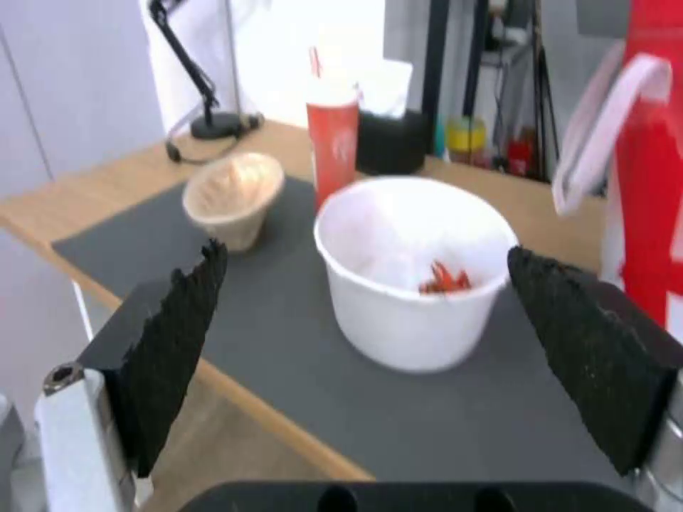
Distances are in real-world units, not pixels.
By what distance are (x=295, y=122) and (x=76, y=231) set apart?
63.9 cm

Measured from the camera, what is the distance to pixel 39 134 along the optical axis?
1046mm

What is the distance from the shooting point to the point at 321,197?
1.777 ft

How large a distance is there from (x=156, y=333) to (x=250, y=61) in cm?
115.4

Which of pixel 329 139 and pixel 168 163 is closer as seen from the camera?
pixel 329 139

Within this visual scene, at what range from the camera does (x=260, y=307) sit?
1.503 ft

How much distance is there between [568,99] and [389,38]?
2.367 m

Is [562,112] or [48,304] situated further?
[562,112]

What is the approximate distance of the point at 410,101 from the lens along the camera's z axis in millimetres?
1044

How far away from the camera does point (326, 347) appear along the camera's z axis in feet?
1.348

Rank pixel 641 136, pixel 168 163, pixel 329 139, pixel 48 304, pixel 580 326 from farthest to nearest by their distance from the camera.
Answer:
pixel 48 304, pixel 168 163, pixel 329 139, pixel 641 136, pixel 580 326

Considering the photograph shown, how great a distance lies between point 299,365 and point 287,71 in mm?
832

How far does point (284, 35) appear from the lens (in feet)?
3.293

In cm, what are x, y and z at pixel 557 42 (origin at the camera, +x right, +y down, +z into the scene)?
(156.6, -116.5, 250.3)

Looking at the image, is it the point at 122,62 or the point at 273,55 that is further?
the point at 122,62

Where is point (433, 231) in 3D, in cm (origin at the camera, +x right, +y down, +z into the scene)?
(13.2, -2.5, 50.4)

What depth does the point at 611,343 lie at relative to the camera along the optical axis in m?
0.084

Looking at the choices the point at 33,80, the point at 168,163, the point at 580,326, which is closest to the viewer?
the point at 580,326

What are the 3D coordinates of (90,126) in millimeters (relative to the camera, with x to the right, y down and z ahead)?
(-852, -323, 1153)

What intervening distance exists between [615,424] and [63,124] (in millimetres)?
1434

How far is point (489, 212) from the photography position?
428 mm

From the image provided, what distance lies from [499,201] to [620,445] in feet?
2.200

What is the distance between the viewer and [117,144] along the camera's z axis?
123.1 centimetres
